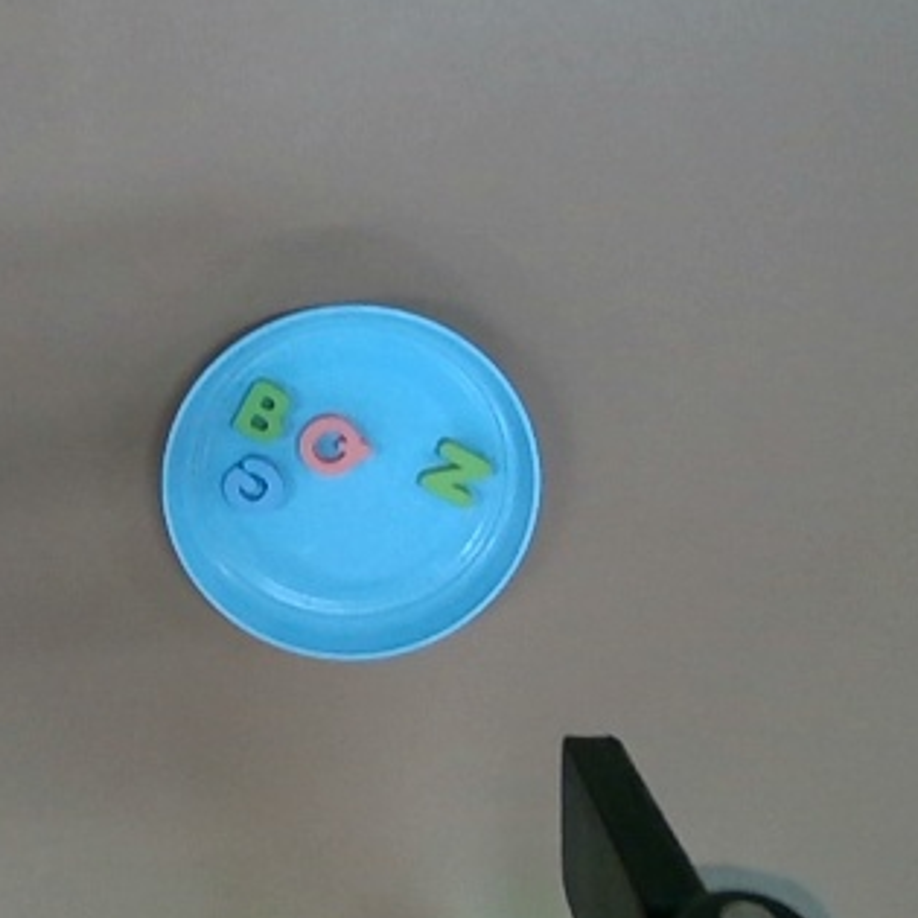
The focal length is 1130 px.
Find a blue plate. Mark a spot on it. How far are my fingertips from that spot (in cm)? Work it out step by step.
Where the fingertips would meet: pixel (229, 759), depth ≈ 16.4 cm
Blue plate: pixel (357, 590), depth ≈ 62.3 cm
Ahead = object depth − fingertip depth = 62.3 − 16.4 = 45.9 cm
Right of the fingertips ≈ 4.0 cm
Down from the fingertips ≈ 7.4 cm
Total distance = √(ahead² + right² + down²) = √(45.9² + 4.0² + 7.4²) = 46.7 cm
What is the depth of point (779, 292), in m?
0.585
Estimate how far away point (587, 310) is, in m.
0.588
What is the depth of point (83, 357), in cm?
59.6
